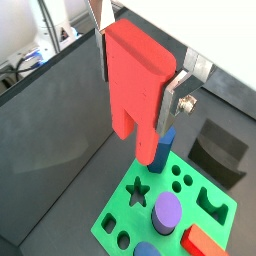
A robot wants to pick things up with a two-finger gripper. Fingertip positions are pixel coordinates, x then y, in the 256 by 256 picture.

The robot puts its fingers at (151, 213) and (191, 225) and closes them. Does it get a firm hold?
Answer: No

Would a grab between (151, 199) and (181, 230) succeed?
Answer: Yes

